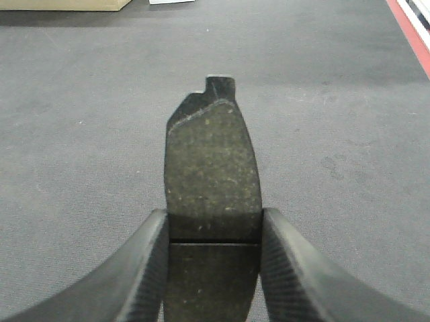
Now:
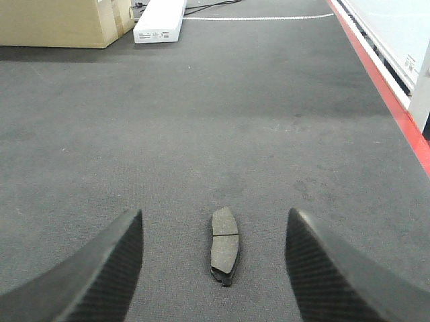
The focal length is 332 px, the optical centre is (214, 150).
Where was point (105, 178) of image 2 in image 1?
[124, 153]
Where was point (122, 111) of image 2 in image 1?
[139, 80]
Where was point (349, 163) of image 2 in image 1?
[382, 137]
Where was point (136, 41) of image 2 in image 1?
[151, 1]
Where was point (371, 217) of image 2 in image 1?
[405, 197]
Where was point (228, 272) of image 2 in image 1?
hidden
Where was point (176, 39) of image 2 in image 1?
[193, 0]
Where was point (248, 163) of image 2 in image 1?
[271, 137]
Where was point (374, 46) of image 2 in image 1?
[411, 2]
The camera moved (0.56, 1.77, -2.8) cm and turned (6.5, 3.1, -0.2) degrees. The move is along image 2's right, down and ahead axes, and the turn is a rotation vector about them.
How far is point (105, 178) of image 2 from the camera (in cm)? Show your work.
Match in image 1: (124, 153)
Lens distortion: small
Without the rotation = (124, 153) rotated by (-6.5, -3.1, 0.2) degrees = (104, 191)
Parallax in y = 191 − 178 = 13 px
Pixels from centre = 191 − 150 = 41 px
Depth = (focal length × move down − pixels from centre × move ahead) / parallax = (332 × 1.77 − 41 × (-2.8)) / 13 = (587.64 − (-114.8)) / 13 = 702.44 / 13 = 54.0 cm
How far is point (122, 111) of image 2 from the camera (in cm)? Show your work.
Match in image 1: (139, 80)
Lens distortion: small
Without the rotation = (139, 80) rotated by (-6.5, -3.1, 0.2) degrees = (122, 118)
Parallax in y = 118 − 111 = 7 px, too small to triangulate
Estimated depth ≈ 71.0 cm
